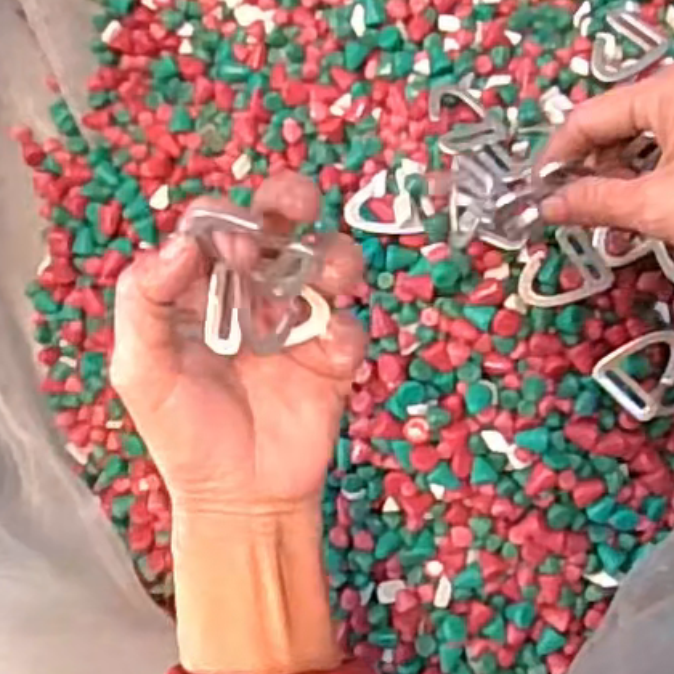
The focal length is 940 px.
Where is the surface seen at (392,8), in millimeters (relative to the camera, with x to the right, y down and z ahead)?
(31, -180, 512)

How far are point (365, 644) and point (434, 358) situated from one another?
0.553ft

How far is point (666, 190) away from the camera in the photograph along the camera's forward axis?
311 mm

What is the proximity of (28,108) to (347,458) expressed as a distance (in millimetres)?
295

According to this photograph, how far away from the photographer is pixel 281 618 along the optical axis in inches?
13.90

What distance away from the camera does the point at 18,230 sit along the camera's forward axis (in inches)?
23.61

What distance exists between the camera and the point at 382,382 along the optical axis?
484 millimetres

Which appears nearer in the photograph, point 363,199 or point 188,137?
point 363,199

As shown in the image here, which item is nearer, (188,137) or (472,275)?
(472,275)

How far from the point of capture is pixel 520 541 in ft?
1.594

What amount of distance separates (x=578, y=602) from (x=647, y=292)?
0.169 m

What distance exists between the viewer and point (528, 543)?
486 millimetres

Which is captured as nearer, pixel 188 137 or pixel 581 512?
pixel 581 512

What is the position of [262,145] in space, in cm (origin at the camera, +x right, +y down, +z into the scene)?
(-3.9, -10.7, 53.1)

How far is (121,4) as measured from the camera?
57.3 cm

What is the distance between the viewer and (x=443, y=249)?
473 mm

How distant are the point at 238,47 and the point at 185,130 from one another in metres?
0.057

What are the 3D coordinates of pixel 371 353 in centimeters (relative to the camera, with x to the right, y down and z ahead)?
(1.9, 0.8, 47.6)

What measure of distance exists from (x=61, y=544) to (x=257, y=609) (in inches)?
10.23

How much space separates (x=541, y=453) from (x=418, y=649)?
0.135 metres

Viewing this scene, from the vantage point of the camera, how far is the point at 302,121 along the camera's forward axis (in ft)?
1.696
